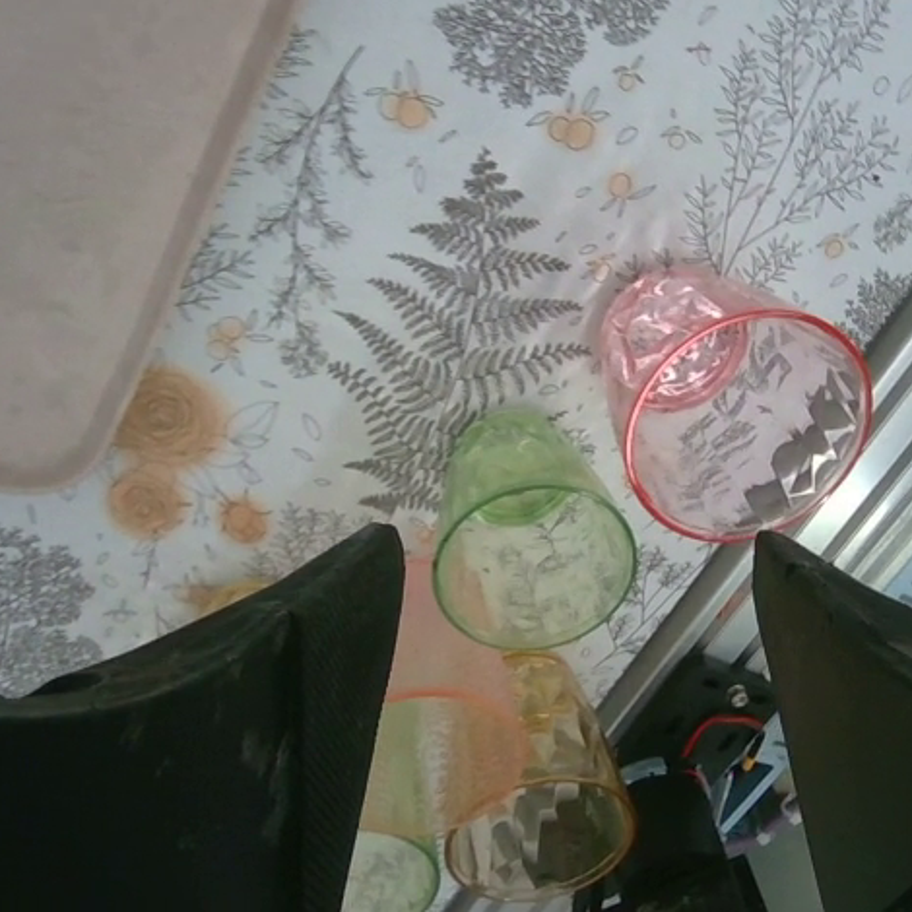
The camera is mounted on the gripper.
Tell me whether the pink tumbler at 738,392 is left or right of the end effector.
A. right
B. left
A. right
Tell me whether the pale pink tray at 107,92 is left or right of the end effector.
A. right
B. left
B. left
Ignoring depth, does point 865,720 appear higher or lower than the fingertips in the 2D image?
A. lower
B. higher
A. lower
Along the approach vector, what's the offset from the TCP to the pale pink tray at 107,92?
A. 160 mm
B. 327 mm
A. 160 mm
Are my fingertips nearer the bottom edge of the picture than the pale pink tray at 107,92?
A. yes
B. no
A. yes
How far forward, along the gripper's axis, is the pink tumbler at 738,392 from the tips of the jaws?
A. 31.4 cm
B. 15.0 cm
B. 15.0 cm
